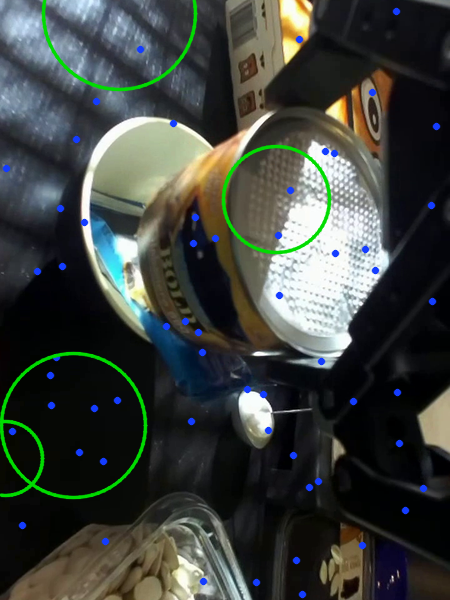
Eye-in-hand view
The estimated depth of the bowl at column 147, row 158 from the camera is 240 mm.
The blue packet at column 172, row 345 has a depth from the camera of 191 mm.
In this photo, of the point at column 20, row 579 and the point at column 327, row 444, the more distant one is the point at column 327, row 444.
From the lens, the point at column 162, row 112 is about 323 mm away.
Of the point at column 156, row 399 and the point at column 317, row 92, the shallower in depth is the point at column 317, row 92.
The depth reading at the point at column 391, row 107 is 97 mm.
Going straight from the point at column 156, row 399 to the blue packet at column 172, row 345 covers 103 mm.
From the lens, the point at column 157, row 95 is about 320 mm away.
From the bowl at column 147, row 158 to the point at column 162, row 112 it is 100 mm.
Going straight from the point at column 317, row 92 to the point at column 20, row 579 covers 236 mm.
